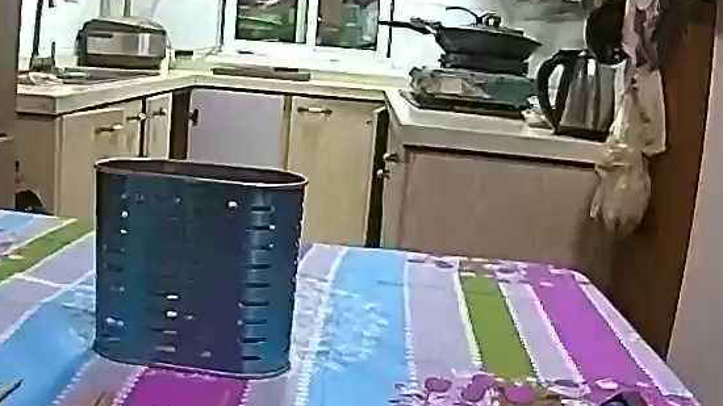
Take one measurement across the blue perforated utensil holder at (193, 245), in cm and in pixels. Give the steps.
True size ~ 14.3 cm
Opposite edges: (96, 258), (296, 276)
Size in the image = sqrt((296 - 96)**2 + (276 - 258)**2) = 201 px
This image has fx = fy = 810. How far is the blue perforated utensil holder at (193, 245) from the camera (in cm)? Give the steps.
Distance from the camera = focal length * true size / size in the image = 810 * 14.3 / 201 = 57.6 cm
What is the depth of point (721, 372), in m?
1.452
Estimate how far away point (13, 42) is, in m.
1.426
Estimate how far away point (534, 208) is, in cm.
173.7
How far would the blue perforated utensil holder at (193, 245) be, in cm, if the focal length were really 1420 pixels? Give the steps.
Distance from the camera = focal length * true size / size in the image = 1420 * 14.3 / 201 = 101.0 cm
